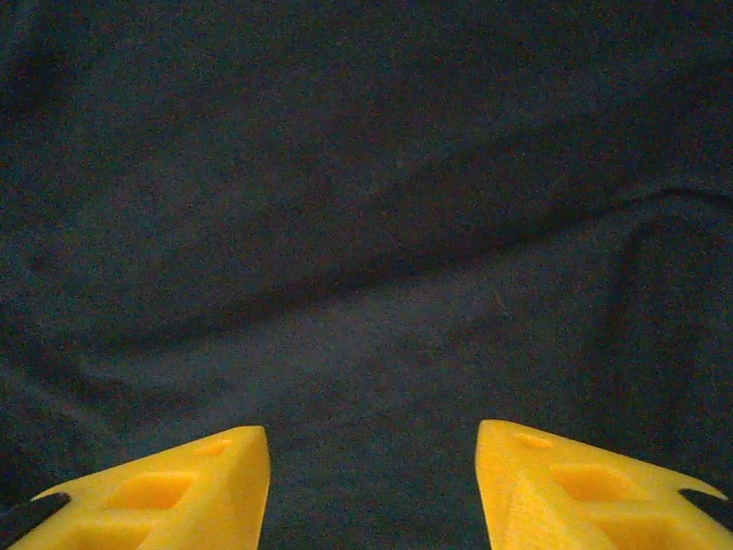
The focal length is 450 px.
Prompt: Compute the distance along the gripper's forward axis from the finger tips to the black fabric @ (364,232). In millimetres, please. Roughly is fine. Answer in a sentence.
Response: It's 107 mm.

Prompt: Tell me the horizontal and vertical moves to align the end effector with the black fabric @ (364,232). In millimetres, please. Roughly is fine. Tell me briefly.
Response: 2 mm left and 9 mm up, roughly.

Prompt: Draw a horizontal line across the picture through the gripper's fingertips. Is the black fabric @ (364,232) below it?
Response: No.

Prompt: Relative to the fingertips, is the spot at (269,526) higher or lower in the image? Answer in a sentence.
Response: In the image, the spot at (269,526) appears lower than the fingertips.

